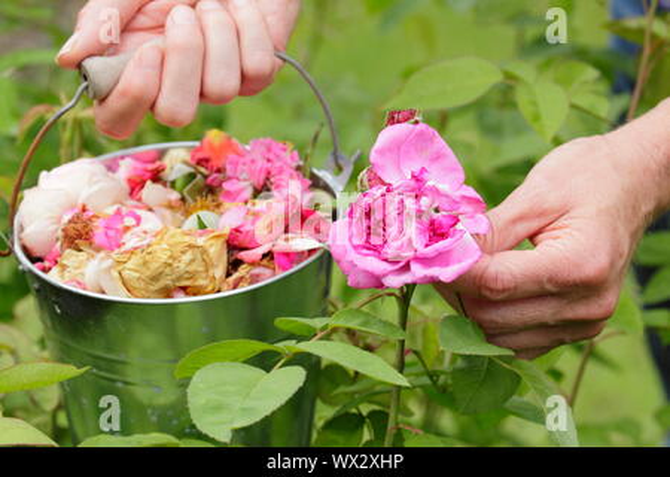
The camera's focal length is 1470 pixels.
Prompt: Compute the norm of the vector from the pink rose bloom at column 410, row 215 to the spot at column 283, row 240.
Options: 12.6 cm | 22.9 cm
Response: 12.6 cm

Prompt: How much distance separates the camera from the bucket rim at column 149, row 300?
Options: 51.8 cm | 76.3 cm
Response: 76.3 cm

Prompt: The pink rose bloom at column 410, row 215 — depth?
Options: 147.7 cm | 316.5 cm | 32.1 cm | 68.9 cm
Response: 68.9 cm

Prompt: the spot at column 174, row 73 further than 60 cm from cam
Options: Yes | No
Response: Yes

